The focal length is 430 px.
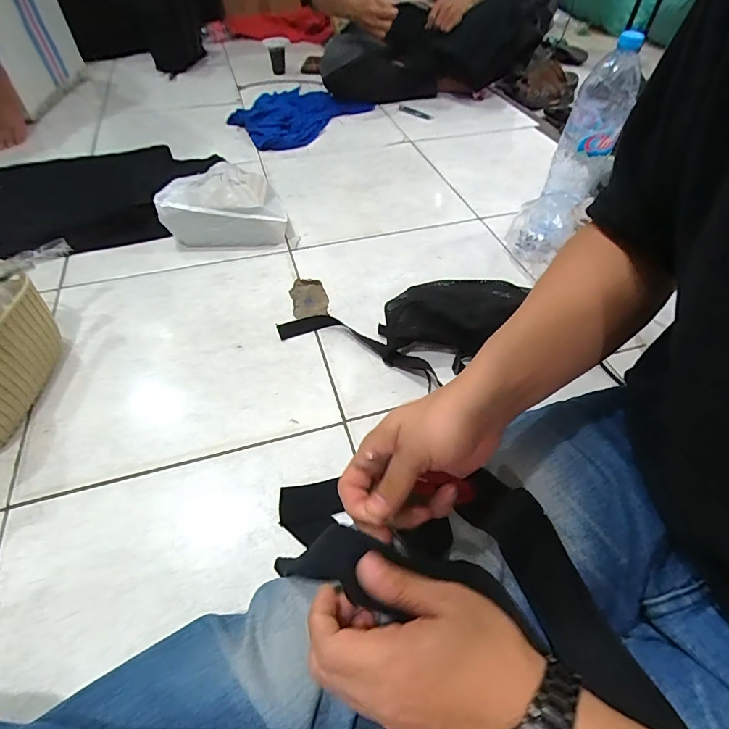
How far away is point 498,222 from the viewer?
85.3cm

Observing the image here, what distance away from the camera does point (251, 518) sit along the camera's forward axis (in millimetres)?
471

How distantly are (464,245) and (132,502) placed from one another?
676mm

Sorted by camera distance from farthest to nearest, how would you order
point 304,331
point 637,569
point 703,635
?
point 304,331, point 637,569, point 703,635

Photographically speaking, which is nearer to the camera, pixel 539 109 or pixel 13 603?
pixel 13 603

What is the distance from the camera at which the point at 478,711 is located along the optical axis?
0.717ft

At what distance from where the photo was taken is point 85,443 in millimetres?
527

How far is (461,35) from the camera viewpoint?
46.67 inches

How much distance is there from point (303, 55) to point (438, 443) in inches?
65.24

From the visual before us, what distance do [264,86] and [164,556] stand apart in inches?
54.55

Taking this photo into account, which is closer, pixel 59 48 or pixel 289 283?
pixel 289 283

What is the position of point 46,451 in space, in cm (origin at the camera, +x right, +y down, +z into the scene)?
(-39.2, 10.8, 52.5)

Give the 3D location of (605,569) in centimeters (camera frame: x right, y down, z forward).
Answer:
(17.5, 14.9, 31.0)

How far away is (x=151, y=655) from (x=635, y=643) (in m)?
0.359

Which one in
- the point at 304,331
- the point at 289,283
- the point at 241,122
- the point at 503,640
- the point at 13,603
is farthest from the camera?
the point at 241,122

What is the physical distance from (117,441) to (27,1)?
1.394 metres

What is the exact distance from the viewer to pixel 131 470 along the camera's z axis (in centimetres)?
50.6

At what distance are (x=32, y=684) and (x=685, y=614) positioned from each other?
1.728 ft

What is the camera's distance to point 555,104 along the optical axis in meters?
1.377

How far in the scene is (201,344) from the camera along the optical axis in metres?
0.638

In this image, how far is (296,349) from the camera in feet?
2.090

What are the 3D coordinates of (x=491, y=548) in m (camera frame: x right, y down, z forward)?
(0.093, 0.135, 0.313)

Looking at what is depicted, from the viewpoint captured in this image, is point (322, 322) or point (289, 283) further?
point (289, 283)
